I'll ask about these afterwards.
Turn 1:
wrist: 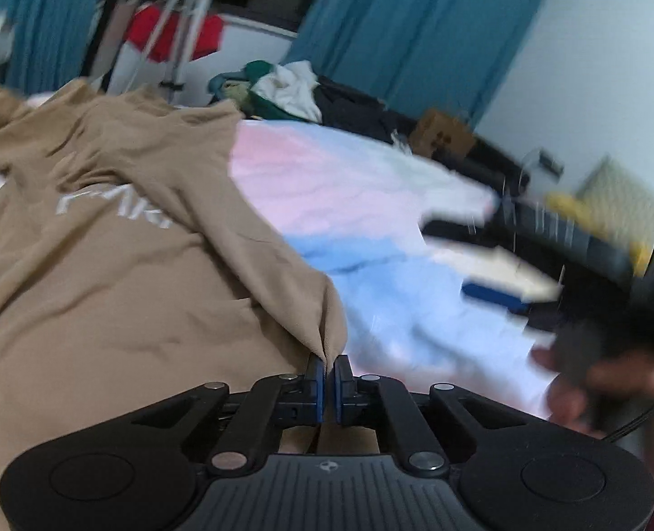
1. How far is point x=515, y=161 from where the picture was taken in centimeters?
162.6 centimetres
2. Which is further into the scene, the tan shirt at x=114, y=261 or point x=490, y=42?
Point x=490, y=42
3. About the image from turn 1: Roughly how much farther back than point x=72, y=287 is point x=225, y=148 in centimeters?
23.4 centimetres
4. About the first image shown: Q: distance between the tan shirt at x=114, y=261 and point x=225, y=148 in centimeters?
25.4 centimetres
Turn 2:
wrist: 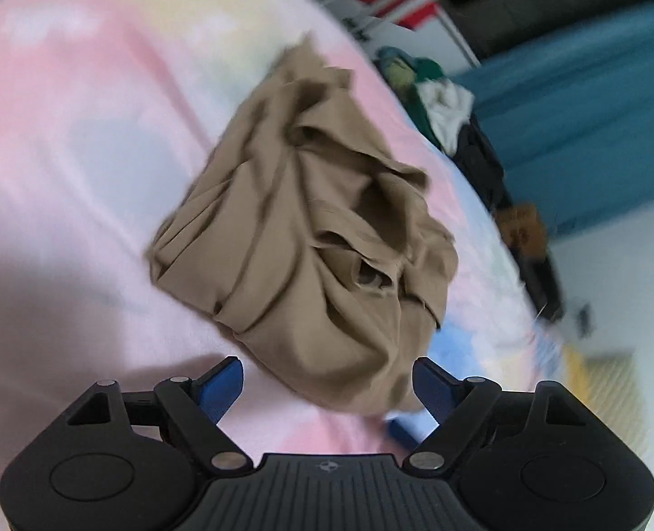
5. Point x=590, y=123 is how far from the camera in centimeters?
127.0 centimetres
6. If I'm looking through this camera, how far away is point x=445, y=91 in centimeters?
112.5 centimetres
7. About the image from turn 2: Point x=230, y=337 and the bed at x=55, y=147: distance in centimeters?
13.8 centimetres
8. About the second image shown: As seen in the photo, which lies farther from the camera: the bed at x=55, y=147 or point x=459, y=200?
Point x=459, y=200
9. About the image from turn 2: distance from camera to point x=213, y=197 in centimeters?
17.9 centimetres
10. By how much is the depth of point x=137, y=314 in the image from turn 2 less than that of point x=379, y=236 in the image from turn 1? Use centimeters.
32.0 centimetres
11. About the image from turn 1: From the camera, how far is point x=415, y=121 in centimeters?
175.4 centimetres
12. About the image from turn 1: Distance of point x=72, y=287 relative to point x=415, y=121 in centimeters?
189.4 centimetres
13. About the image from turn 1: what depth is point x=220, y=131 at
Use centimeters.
44.3 centimetres
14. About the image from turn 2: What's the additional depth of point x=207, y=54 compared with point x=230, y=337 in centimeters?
4.9 centimetres
